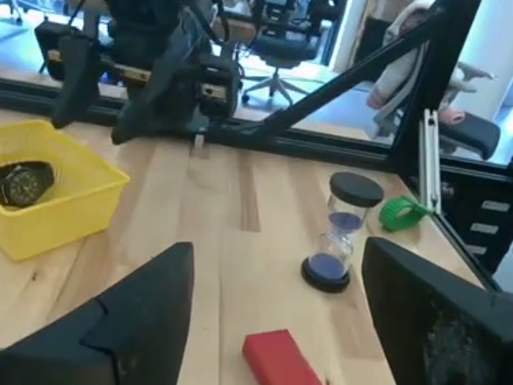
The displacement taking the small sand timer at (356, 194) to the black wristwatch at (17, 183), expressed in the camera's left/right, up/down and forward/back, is 300 mm left, 8 mm up and 46 mm forward.
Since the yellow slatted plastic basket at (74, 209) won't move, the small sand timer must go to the left in the image to meet it.
